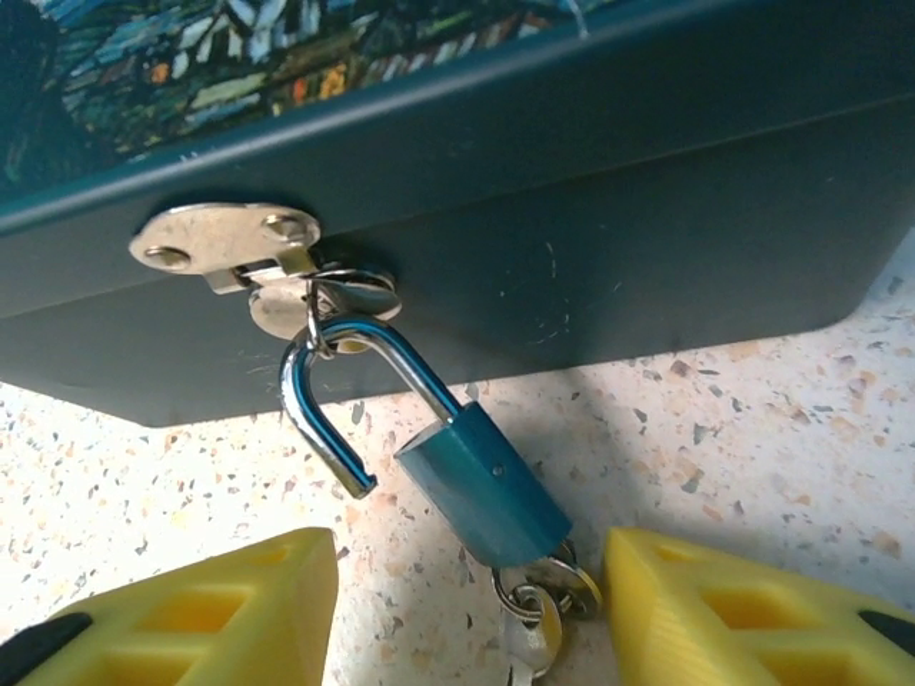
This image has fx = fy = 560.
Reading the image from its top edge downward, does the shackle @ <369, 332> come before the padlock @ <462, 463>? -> Yes.
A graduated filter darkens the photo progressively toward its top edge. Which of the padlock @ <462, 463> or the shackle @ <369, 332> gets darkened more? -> The shackle.
